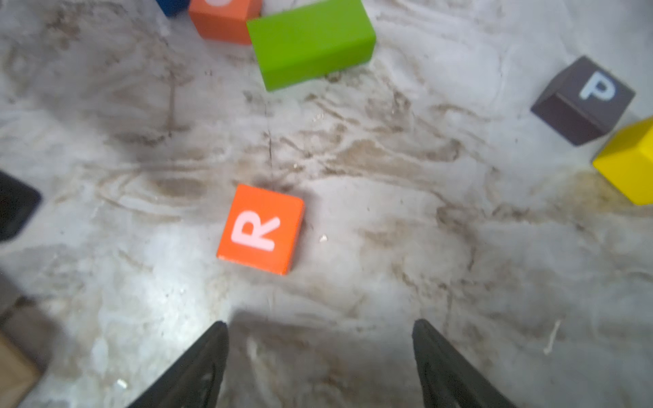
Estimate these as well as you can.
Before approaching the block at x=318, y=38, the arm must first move 0.003 m left and 0.105 m up.
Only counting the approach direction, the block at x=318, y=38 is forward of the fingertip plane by 0.071 m.
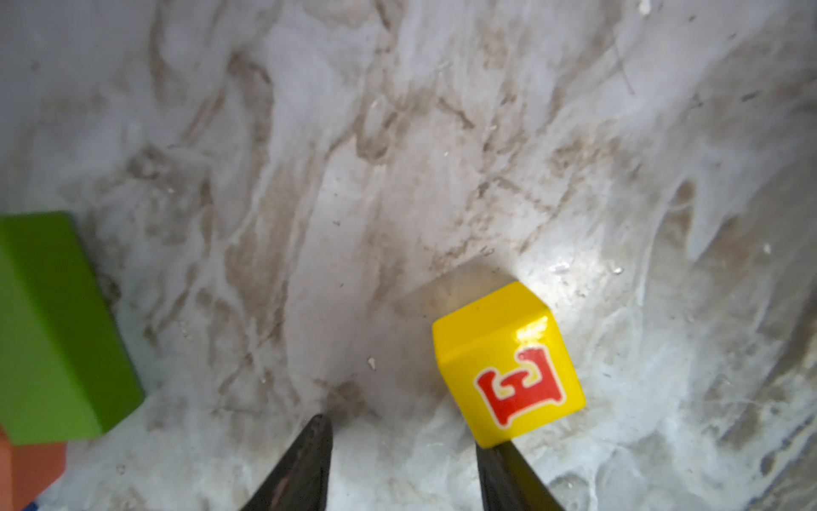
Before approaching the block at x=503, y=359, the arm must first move 0.024 m right and 0.037 m up.
